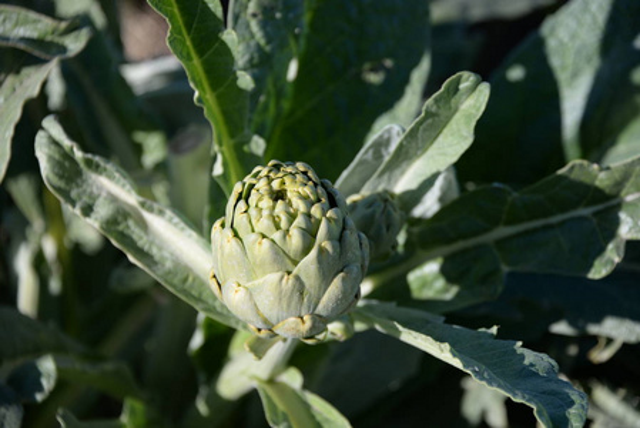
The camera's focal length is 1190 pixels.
Can you tell how far point column 616, row 243 is from the camera (m)? No need to be exact. Answer in a sentence.
=> It's roughly 0.64 metres from the lens.
Please give distance of the large lobed leaf at pixel column 130, row 220 from the thick green stem at pixel column 275, row 360. Measure in m. No need to be exact. Tell me briefly.
=> Estimated: 0.11 metres.
what is distance between point column 519, row 96 and the artichoke at pixel column 287, row 253
Measure in m. No need to be exact. Tell me briefly.
=> Roughly 0.32 metres in a straight line.
If I'm looking through this camera, how far away is the large lobed leaf at pixel column 130, row 220 (m)? No need to be exact. Answer in a sentence.
=> It's roughly 0.61 metres from the lens.
So how far away from us is the thick green stem in this picture (m)? No need to be exact. Answer in a sentence.
=> That's 0.62 metres.
Which one's further back, point column 519, row 96 or point column 291, row 320? Answer in a sentence.
=> I think point column 519, row 96.
